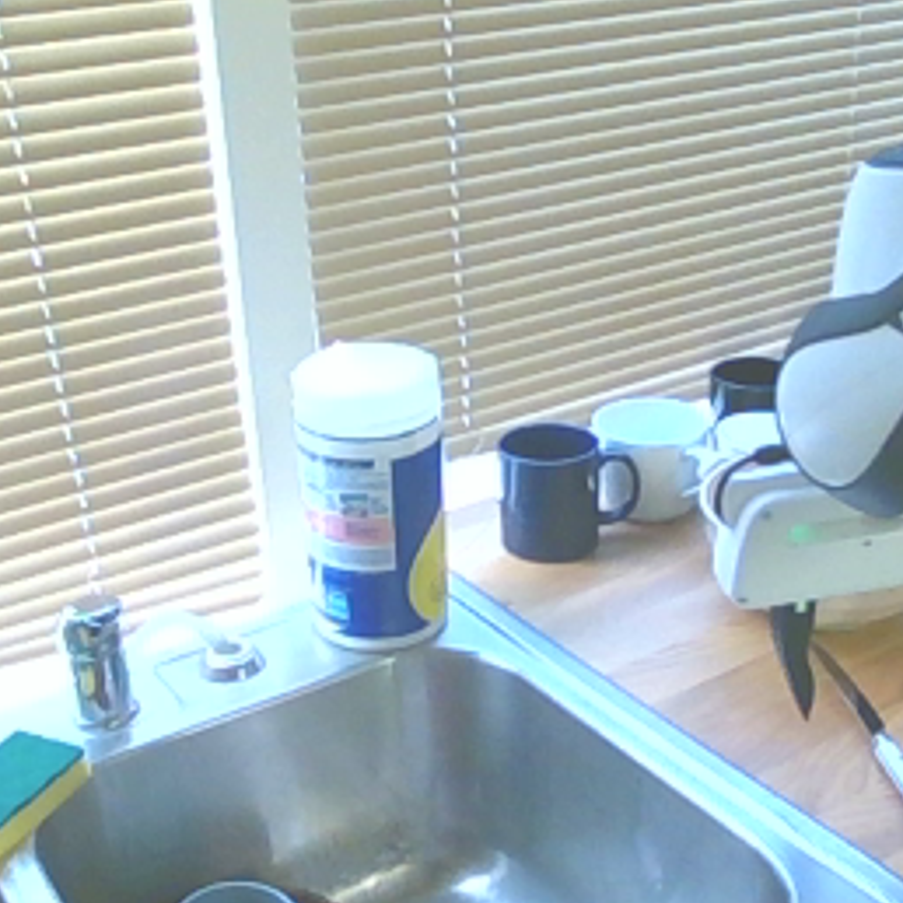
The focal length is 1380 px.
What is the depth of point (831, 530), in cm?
76.1
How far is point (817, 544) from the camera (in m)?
0.762
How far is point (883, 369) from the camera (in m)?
0.566
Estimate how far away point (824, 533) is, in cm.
76.2
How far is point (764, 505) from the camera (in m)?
0.745
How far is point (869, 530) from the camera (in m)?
0.765
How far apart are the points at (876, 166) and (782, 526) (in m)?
0.201
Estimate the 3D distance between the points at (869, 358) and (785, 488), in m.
0.185
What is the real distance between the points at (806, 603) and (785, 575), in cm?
3.3
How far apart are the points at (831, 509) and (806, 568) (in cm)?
3.9
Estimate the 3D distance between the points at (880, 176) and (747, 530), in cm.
20.0
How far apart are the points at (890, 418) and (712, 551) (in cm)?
22.8
